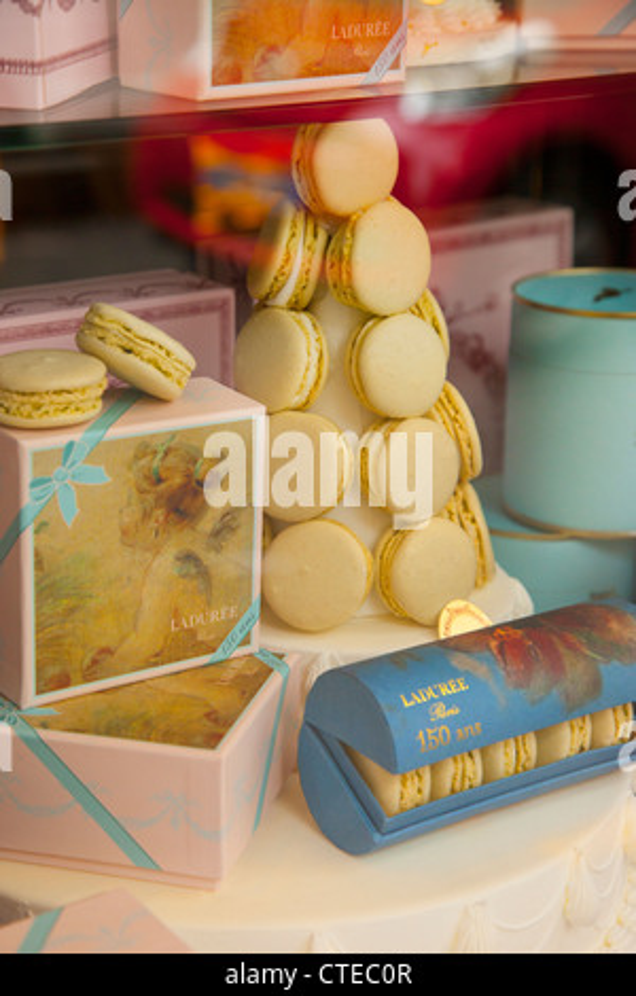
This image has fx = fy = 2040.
Q1. From the image, estimate how long the macaron tower really is. (Unit: m) Leave out the unit.
A1. 0.220

Q2. What distance separates the macaron tower from the camera (m)? Leave out the unit.
A2. 0.908

